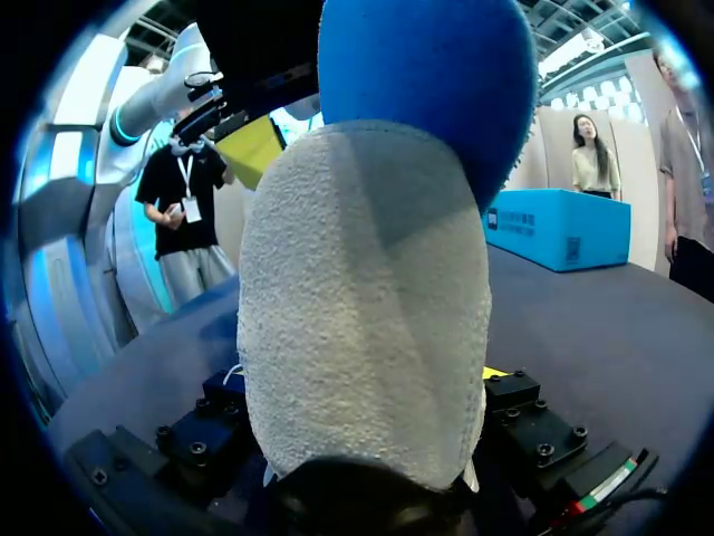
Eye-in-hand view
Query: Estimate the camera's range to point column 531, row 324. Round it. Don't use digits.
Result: nineteen centimetres
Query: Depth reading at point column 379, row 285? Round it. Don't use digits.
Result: five centimetres
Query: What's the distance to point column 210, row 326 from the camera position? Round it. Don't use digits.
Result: twenty-three centimetres
